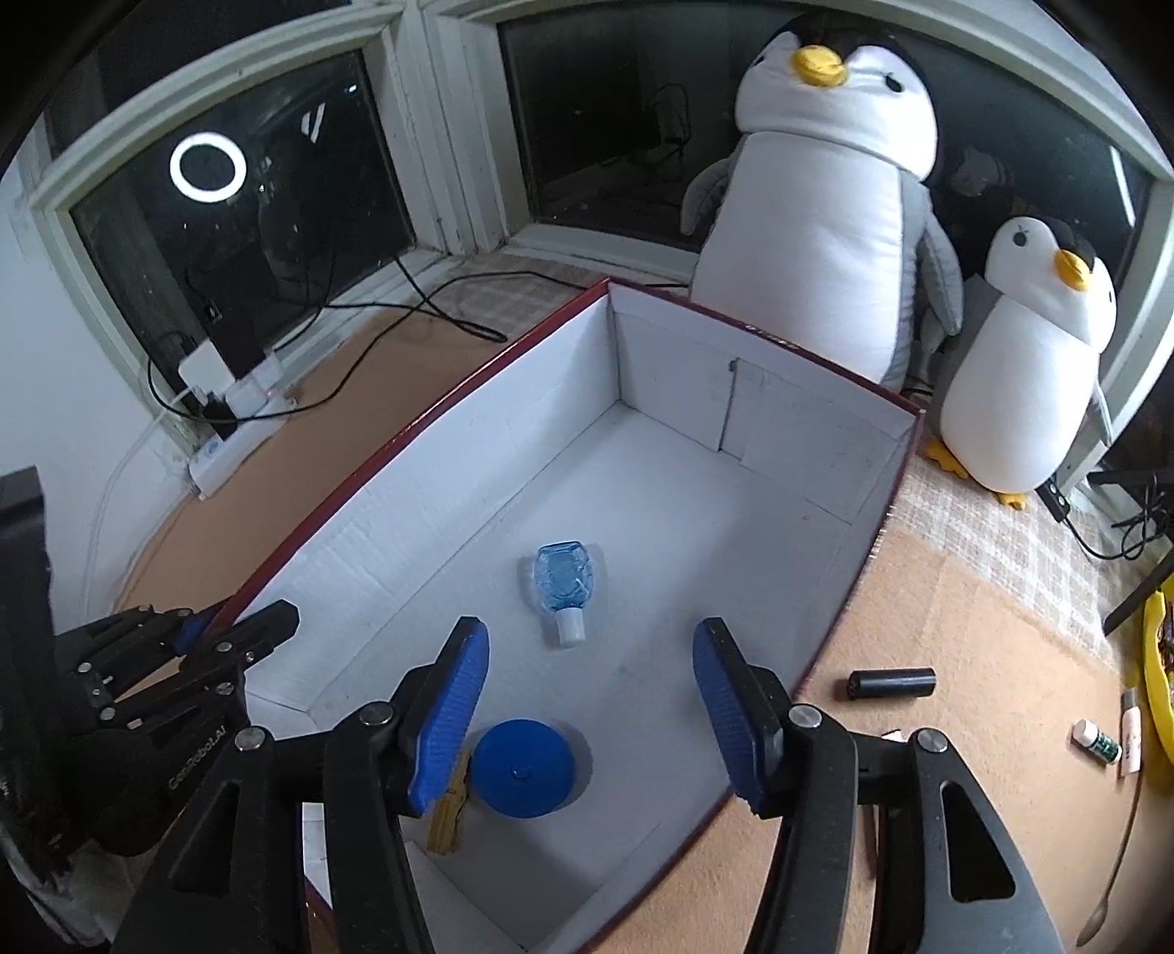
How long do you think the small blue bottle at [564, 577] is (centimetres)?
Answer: Somewhere around 6 centimetres.
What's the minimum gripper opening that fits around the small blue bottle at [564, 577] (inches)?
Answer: It's about 1 inch across.
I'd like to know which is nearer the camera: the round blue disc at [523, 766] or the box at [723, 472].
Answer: The round blue disc, it seems.
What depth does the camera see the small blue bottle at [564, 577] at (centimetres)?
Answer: 24 centimetres or so.
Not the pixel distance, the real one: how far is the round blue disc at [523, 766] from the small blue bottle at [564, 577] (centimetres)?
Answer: Roughly 10 centimetres in a straight line.
